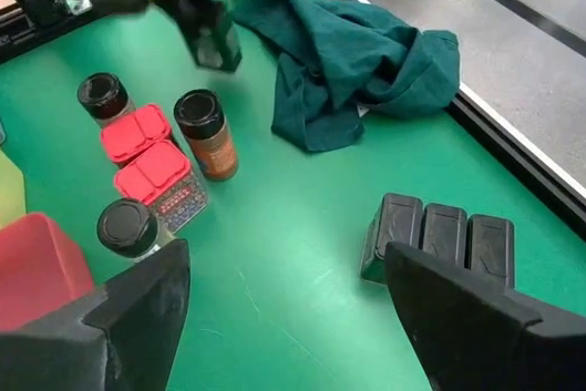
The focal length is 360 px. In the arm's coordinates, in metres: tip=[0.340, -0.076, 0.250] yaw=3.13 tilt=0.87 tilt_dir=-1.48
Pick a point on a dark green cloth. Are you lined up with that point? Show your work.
Dark green cloth: at (358, 58)
Going straight down, the gripper lands at: (302, 347)
Error right in the picture ≈ 0.077 m
Error up in the picture ≈ 0.277 m
Picture right, in the arm's axes = (cos(yaw), sin(yaw)) = (cos(3.13), sin(3.13)) = (-1.000, 0.012)
Picture up, in the arm's axes = (-sin(yaw), cos(yaw)) = (-0.012, -1.000)
Move = error right × picture right + error up × picture up = 0.077 × (-1.000, 0.012) + 0.277 × (-0.012, -1.000) = (-0.080, -0.276) m
Goal = tip + move = (0.340, -0.076) + (-0.080, -0.276) = (0.260, -0.352) m
Distance to move = √((-0.080)² + (-0.276)²) = 0.287 m
Lined up (within 0.02 m)? 0.287 ≥ 0.02, so no
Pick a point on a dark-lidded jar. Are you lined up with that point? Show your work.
Dark-lidded jar: at (102, 95)
Going straight down, the gripper lands at: (302, 347)
Error right in the picture ≈ -0.177 m
Error up in the picture ≈ 0.214 m
Picture right, in the arm's axes = (cos(yaw), sin(yaw)) = (cos(3.13), sin(3.13)) = (-1.000, 0.012)
Picture up, in the arm's axes = (-sin(yaw), cos(yaw)) = (-0.012, -1.000)
Move = error right × picture right + error up × picture up = -0.177 × (-1.000, 0.012) + 0.214 × (-0.012, -1.000) = (0.174, -0.216) m
Goal = tip + move = (0.340, -0.076) + (0.174, -0.216) = (0.514, -0.292) m
Distance to move = √(0.174² + (-0.216)²) = 0.277 m
Lined up (within 0.02 m)? 0.277 ≥ 0.02, so no
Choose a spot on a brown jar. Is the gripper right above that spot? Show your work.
Brown jar: at (201, 120)
Going straight down, the gripper lands at: (302, 347)
Error right in the picture ≈ -0.078 m
Error up in the picture ≈ 0.176 m
Picture right, in the arm's axes = (cos(yaw), sin(yaw)) = (cos(3.13), sin(3.13)) = (-1.000, 0.012)
Picture up, in the arm's axes = (-sin(yaw), cos(yaw)) = (-0.012, -1.000)
Move = error right × picture right + error up × picture up = -0.078 × (-1.000, 0.012) + 0.176 × (-0.012, -1.000) = (0.076, -0.177) m
Goal = tip + move = (0.340, -0.076) + (0.076, -0.177) = (0.416, -0.253) m
Distance to move = √(0.076² + (-0.177)²) = 0.193 m
Lined up (within 0.02 m)? 0.193 ≥ 0.02, so no
